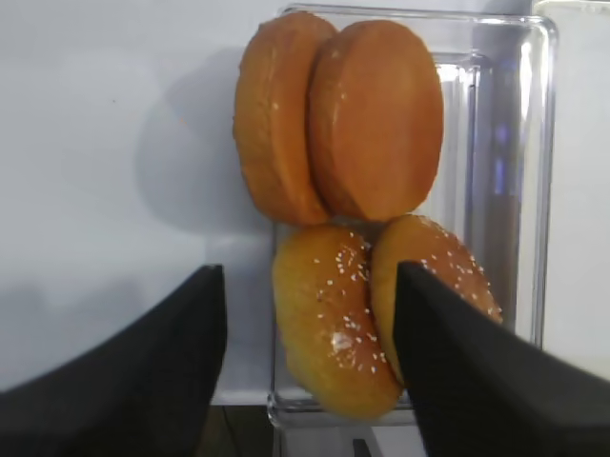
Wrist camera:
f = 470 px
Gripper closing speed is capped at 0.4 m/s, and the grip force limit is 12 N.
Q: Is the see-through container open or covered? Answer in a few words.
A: Open, with no lid on
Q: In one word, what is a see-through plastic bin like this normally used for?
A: Storage
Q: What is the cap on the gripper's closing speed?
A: The gripper's closing speed is capped at 0.4 m/s.
Q: What is the direct line distance between the sesame bun tops at (x=329, y=323) and the surface at (x=111, y=14)? A rough figure will do.
A: 0.20 meters
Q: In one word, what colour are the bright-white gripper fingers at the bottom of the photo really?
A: Black
Q: closer one? the sesame bun tops at (x=329, y=323) / the surface at (x=172, y=241)
A: the sesame bun tops at (x=329, y=323)
